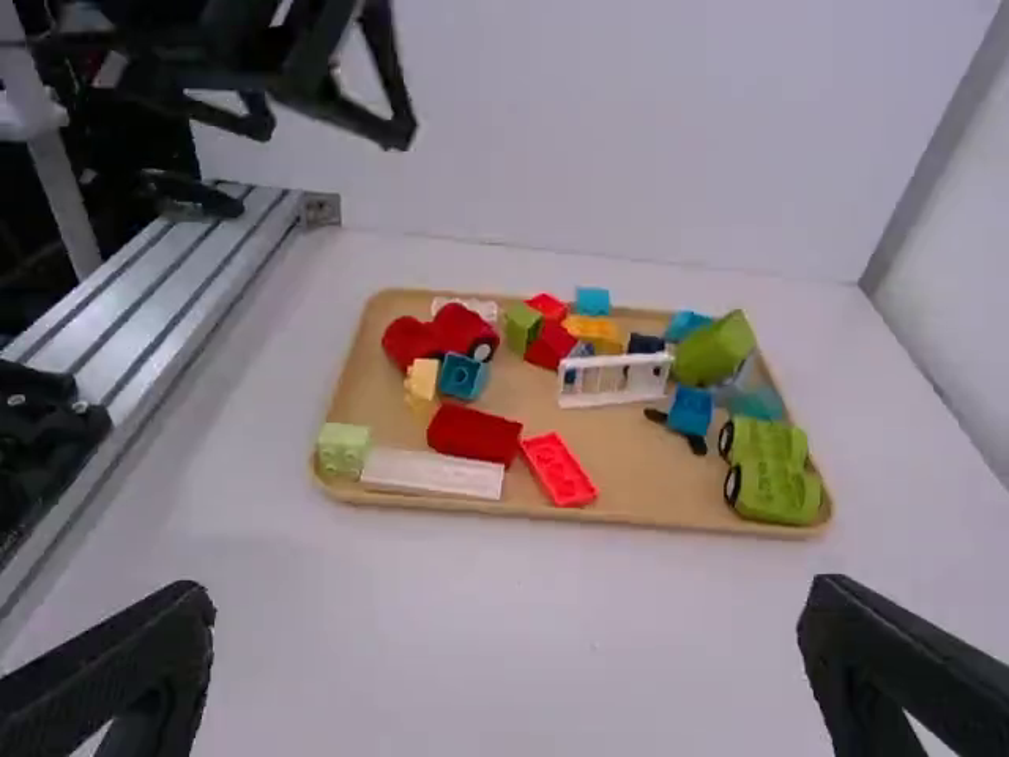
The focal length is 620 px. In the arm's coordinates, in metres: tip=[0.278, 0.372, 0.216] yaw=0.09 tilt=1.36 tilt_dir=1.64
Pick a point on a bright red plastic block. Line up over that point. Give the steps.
Bright red plastic block: at (558, 472)
Spot straight below the gripper: below the picture
Offset right in the picture ≈ 0.058 m
Offset up in the picture ≈ 0.256 m
Picture right, in the arm's axes = (cos(yaw), sin(yaw)) = (cos(0.09), sin(0.09)) = (0.996, 0.090)
Picture up, in the arm's axes = (-sin(yaw), cos(yaw)) = (-0.090, 0.996)
Move = offset right · picture right + offset up · picture up = 0.058 · (0.996, 0.090) + 0.256 · (-0.090, 0.996) = (0.035, 0.260) m
Target = tip + move = (0.278, 0.372) + (0.035, 0.260) = (0.313, 0.632) m
Distance to move = √(0.035² + 0.260²) = 0.262 m
Lined up before the move (within 0.02 m)? 0.262 ≥ 0.02, so no
